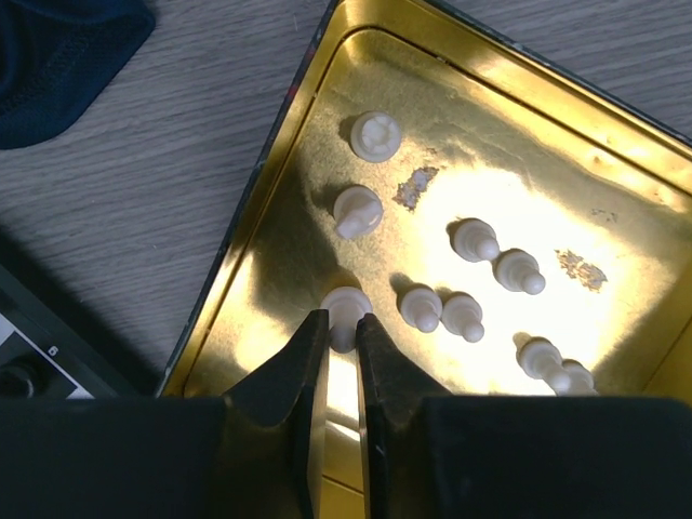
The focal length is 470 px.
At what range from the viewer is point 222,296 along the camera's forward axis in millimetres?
184

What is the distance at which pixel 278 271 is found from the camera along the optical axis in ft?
0.596

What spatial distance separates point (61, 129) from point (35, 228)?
0.135 ft

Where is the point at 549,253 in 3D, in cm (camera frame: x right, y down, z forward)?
(7.8, -0.2, 17.7)

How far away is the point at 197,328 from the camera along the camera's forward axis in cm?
14.6

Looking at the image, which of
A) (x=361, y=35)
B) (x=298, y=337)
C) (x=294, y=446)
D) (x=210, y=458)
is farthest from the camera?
(x=361, y=35)

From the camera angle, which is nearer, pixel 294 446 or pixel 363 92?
pixel 294 446

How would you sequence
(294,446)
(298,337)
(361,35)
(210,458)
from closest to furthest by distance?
1. (210,458)
2. (294,446)
3. (298,337)
4. (361,35)

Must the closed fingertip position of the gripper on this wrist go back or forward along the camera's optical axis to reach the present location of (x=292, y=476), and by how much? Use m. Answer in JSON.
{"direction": "back", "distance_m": 0.085}

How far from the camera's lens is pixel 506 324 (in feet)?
0.600

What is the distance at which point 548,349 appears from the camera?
0.181 meters

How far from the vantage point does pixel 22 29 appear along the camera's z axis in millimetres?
160

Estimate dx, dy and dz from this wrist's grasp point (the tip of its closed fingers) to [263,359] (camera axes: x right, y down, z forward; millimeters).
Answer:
(-32, 21, 41)

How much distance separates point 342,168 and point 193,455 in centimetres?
14.7

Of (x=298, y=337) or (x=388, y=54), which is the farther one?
(x=388, y=54)

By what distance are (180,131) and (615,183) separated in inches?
6.42

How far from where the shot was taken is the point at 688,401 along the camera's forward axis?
0.541ft

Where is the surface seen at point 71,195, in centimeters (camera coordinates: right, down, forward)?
(-10.6, -2.5, 18.1)

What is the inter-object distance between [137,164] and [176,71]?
3.7cm

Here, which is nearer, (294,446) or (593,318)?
(294,446)

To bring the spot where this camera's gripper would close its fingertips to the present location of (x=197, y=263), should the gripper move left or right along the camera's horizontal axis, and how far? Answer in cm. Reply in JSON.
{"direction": "left", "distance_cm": 5.7}

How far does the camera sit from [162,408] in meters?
0.033

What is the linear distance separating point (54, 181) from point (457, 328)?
6.45 inches

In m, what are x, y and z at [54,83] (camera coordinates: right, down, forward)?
(-0.104, -0.063, 0.167)

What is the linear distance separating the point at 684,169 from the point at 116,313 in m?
0.217

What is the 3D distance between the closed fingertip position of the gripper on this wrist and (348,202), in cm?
4.4

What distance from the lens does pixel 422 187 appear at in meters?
0.174
